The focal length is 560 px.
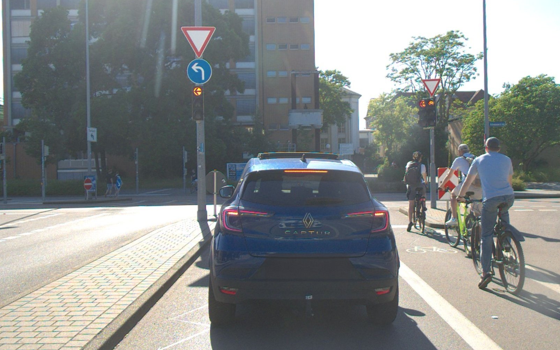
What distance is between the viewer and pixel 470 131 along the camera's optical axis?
45802 mm

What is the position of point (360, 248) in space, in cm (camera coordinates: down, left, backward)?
(61, -70, -486)

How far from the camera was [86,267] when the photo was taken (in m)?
7.71

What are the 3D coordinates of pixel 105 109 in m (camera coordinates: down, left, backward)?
(-5.33, 14.94, -48.60)

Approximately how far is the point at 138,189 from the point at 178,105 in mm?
11484

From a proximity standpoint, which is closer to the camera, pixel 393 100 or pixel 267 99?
pixel 393 100

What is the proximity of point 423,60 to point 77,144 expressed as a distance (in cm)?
3944

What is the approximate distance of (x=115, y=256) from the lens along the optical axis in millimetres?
8553

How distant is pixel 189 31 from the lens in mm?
13762

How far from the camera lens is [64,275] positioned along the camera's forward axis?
7751mm

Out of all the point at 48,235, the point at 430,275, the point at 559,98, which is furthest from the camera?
the point at 559,98

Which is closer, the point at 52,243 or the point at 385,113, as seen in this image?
the point at 52,243

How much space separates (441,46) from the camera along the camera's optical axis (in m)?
65.6

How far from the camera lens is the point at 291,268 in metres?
4.87

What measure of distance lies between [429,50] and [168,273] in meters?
64.7

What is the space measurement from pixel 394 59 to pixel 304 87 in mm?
16111

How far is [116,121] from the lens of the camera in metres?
49.0

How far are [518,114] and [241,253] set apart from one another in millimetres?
41321

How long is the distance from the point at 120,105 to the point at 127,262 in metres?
44.1

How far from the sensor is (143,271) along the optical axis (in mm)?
7435

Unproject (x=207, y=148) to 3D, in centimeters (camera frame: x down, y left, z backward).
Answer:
(-238, 689, -5342)

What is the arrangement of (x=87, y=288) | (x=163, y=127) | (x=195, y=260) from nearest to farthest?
(x=87, y=288) → (x=195, y=260) → (x=163, y=127)
